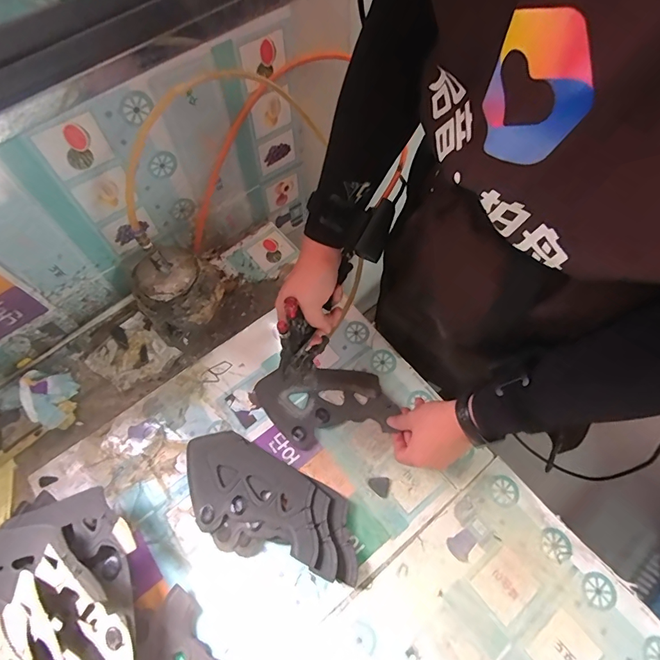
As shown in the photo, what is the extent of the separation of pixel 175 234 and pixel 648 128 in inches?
24.33

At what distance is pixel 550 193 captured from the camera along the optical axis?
0.794ft

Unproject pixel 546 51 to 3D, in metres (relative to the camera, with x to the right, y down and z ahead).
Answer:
(0.109, -0.140, 0.203)

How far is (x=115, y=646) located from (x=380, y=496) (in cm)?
34.6

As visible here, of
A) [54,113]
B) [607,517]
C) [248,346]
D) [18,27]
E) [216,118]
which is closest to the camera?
[18,27]

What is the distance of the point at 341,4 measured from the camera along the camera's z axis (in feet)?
1.82

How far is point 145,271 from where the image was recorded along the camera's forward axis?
0.56 metres

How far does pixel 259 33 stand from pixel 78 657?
0.78m

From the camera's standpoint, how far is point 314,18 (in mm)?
544

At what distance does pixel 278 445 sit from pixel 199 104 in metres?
0.47

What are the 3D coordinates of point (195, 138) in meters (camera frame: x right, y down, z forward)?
(-0.185, -0.263, 0.555)

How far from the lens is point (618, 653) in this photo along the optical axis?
474mm

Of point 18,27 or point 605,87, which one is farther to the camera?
point 18,27

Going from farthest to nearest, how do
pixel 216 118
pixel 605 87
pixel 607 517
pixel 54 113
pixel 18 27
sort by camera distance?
pixel 607 517 → pixel 216 118 → pixel 54 113 → pixel 18 27 → pixel 605 87

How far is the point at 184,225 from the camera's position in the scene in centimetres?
64.8

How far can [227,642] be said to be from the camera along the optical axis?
48.9cm

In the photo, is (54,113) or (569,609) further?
(569,609)

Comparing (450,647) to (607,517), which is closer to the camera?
(450,647)

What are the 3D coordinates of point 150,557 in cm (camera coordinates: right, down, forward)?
(-23.8, 30.1, 53.4)

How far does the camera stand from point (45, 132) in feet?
1.43

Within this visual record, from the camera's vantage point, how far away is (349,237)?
46.7 cm

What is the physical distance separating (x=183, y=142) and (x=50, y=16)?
0.612 ft

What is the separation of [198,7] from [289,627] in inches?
28.64
